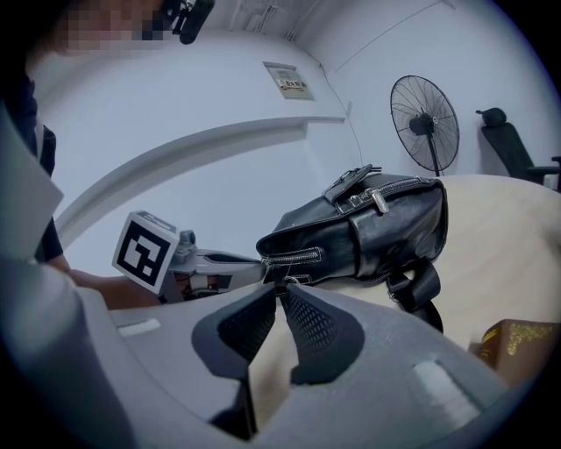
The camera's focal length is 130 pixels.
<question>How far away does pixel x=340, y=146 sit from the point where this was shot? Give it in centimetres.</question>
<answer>125.5 cm</answer>
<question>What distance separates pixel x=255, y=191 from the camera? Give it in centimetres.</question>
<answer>95.7 cm</answer>
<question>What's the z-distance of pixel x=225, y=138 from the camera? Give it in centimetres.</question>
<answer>84.7 cm</answer>
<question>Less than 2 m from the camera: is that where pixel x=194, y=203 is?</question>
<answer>yes</answer>
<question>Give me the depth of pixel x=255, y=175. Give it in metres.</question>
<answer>0.956 m</answer>
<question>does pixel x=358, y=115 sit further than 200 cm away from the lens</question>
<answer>no</answer>
